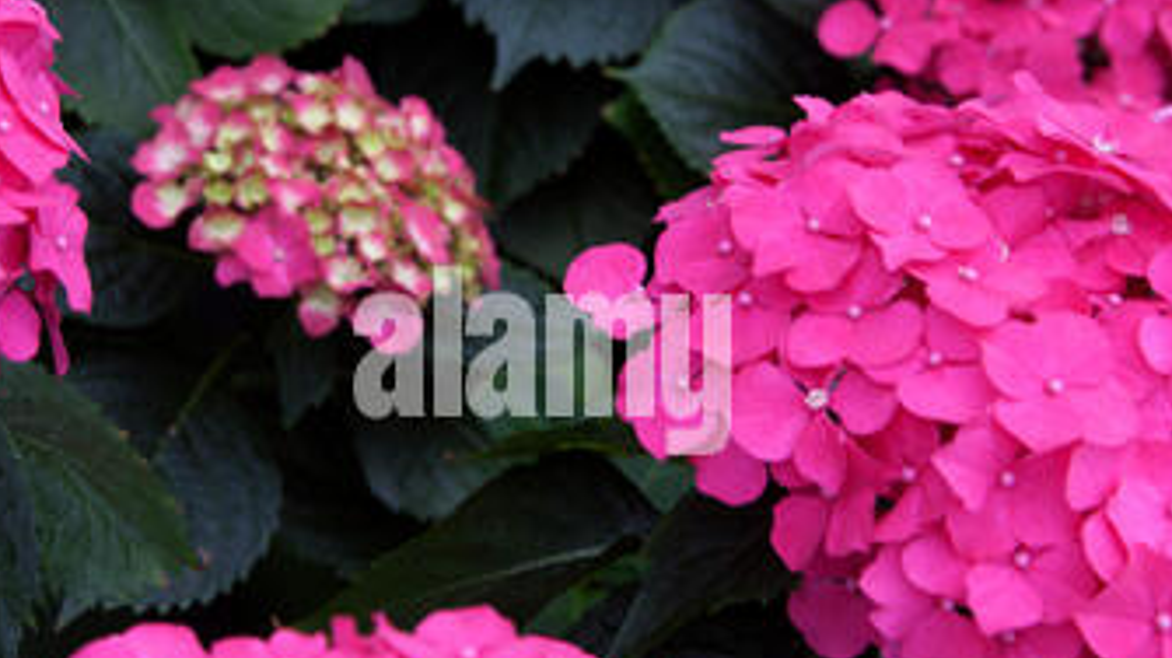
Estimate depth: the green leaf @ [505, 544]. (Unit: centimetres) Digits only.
68
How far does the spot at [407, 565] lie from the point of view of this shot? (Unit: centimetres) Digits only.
68
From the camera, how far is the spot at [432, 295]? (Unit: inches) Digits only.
32
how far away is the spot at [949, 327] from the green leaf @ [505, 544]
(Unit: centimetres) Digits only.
15
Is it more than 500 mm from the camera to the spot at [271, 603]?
yes
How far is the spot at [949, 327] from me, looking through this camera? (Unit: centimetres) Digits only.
58
